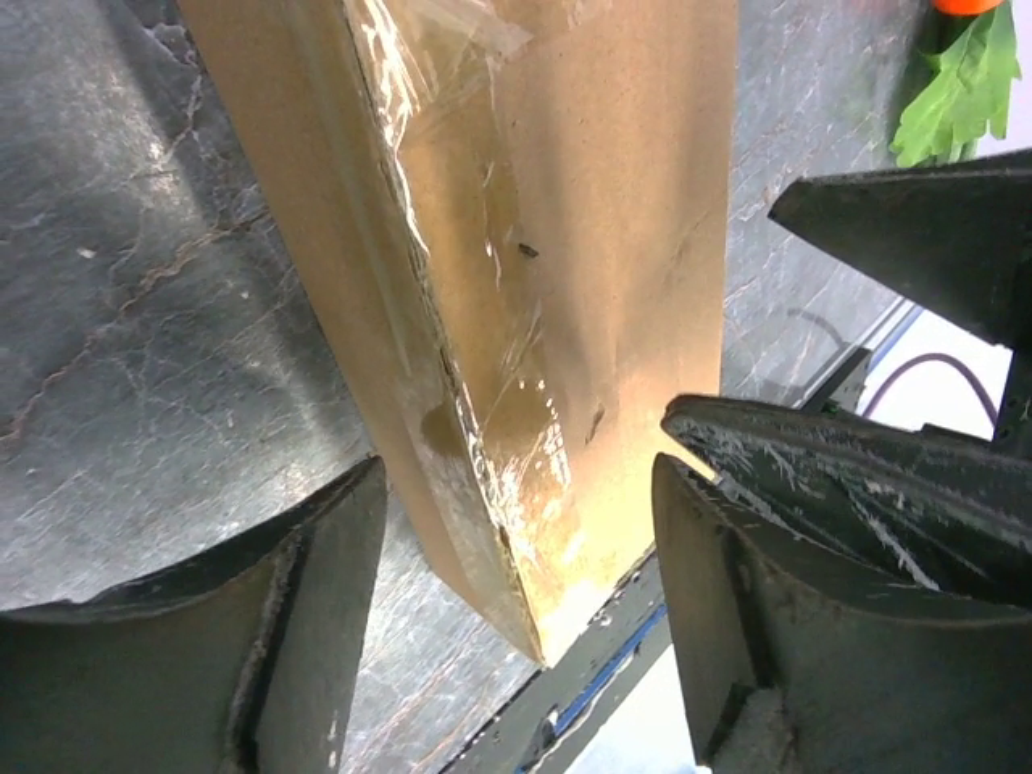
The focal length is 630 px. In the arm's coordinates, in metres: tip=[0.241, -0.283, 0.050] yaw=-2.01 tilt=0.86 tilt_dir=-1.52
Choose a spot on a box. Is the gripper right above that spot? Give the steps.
Box: pixel (492, 178)
Spot straight below the gripper: (515, 471)
Error right in the picture ≈ -0.014 m
Error up in the picture ≈ 0.070 m
Picture right, in the arm's axes = (cos(yaw), sin(yaw)) = (cos(-2.01), sin(-2.01)) = (-0.425, -0.905)
Picture up, in the arm's axes = (-sin(yaw), cos(yaw)) = (0.905, -0.425)
Move = error right × picture right + error up × picture up = -0.014 × (-0.425, -0.905) + 0.070 × (0.905, -0.425) = (0.069, -0.017) m
New position = tip + move = (0.241, -0.283) + (0.069, -0.017) = (0.310, -0.300) m
Distance to move = √(0.069² + (-0.017)²) = 0.071 m
Lined up (within 0.02 m)? 0.071 ≥ 0.02, so no
